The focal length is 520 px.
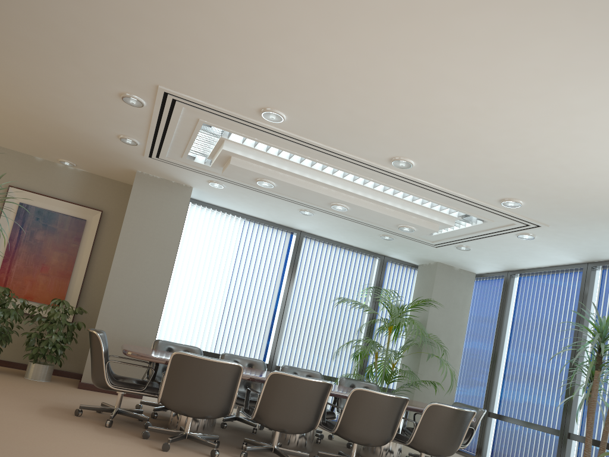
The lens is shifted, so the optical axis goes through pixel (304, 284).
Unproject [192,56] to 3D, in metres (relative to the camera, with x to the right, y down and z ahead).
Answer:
(-0.84, -1.71, 3.93)

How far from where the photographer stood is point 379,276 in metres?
9.23

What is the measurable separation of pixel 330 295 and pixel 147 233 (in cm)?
330

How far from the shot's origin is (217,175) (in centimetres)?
666

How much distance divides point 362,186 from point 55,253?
468cm

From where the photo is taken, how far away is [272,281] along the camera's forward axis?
865 cm

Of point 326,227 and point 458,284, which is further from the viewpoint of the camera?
point 458,284

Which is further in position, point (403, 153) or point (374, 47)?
point (403, 153)

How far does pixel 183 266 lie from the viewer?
8172 mm

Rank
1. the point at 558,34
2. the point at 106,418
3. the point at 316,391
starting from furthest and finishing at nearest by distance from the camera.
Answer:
the point at 106,418 → the point at 316,391 → the point at 558,34

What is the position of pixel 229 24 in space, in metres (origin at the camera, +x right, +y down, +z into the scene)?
(-0.49, -1.70, 3.43)

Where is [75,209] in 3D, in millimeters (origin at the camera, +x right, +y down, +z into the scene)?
(-3402, -1118, 7803)

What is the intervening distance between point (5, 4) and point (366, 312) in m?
6.84

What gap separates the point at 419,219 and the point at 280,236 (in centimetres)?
299

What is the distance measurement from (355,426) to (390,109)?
9.51ft

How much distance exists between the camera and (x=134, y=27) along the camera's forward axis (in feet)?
12.1

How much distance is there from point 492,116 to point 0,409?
485 centimetres

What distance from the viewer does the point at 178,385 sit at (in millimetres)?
4533

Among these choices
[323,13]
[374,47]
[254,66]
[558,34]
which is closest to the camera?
[558,34]

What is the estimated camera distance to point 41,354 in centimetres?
679

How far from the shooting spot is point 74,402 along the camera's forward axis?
583cm

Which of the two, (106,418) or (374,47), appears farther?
(106,418)

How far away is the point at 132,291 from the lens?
717 centimetres
